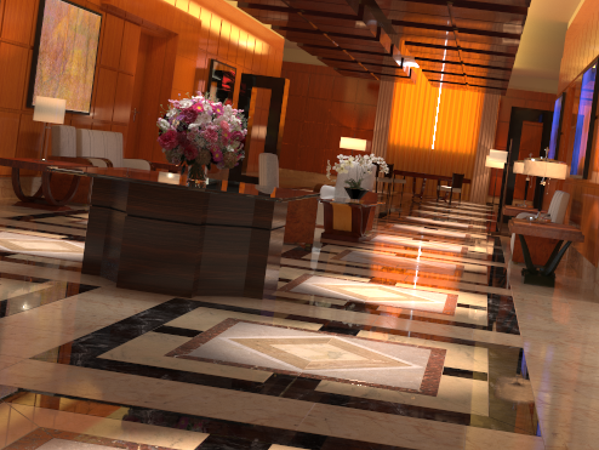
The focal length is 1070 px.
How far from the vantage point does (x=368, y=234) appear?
48.3 feet

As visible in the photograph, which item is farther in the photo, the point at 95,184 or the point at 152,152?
the point at 152,152

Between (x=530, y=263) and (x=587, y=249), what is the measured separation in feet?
3.28

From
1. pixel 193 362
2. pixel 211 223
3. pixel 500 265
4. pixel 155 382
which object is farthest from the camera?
pixel 500 265

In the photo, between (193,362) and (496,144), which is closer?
(193,362)

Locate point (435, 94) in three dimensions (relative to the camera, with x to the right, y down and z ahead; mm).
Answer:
(4376, -4202, 34121)

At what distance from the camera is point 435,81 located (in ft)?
95.3

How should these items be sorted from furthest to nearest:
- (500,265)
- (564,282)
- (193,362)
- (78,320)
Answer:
(500,265) → (564,282) → (78,320) → (193,362)

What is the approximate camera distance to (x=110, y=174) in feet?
24.2

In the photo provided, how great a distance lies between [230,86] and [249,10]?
4.92 metres

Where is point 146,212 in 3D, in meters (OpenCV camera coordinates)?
(-1.02, -0.09, 7.27)

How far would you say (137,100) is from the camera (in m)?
18.7

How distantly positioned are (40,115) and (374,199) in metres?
4.80

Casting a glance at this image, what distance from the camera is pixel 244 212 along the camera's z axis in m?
7.51

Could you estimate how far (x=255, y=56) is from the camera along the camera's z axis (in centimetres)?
2531

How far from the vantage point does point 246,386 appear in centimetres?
491

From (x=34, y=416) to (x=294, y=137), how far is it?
103 ft

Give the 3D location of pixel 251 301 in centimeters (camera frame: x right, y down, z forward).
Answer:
(-32, 52, 744)

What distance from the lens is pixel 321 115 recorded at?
34.9 meters

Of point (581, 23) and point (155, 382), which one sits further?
point (581, 23)

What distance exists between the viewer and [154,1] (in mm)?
17186

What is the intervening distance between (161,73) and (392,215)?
5.04 meters

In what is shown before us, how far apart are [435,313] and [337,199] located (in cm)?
549
